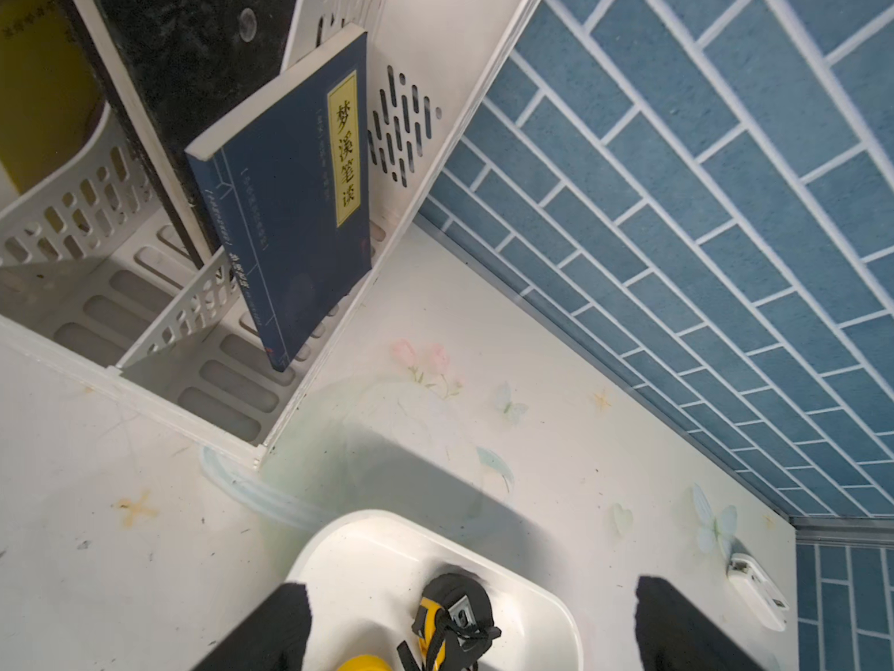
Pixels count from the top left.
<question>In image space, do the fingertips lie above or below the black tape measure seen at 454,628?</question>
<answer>above</answer>
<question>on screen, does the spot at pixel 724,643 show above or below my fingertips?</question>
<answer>below</answer>
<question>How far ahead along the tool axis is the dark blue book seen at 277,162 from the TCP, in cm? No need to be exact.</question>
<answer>16</answer>
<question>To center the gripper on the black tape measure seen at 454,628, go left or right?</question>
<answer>left</answer>
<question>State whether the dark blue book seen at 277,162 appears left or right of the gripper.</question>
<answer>left</answer>
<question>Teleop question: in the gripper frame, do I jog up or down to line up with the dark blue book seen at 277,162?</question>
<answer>up</answer>
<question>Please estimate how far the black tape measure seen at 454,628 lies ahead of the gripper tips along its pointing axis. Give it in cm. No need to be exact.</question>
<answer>12</answer>
